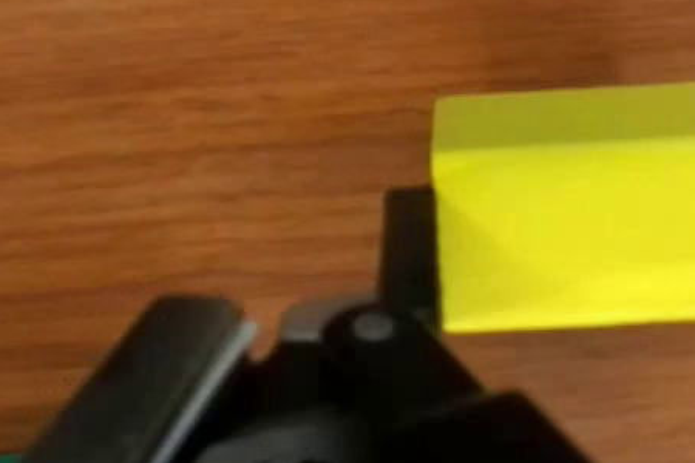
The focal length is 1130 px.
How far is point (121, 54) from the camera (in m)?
0.228
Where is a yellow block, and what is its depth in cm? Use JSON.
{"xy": [647, 201], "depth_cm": 16.5}
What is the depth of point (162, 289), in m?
0.240
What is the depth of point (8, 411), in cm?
24.7
